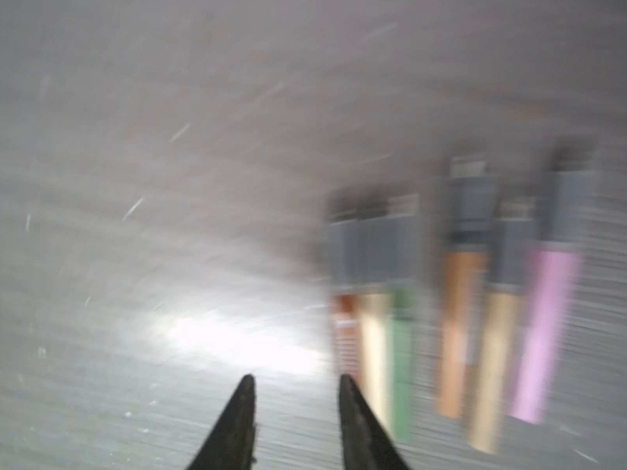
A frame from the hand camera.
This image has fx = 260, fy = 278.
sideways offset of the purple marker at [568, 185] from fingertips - Right: 4.5 inches.
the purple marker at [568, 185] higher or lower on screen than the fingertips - Higher.
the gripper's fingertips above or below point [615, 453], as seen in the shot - Above.
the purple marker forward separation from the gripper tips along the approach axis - 1.8 inches.
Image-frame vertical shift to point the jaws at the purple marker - Up.
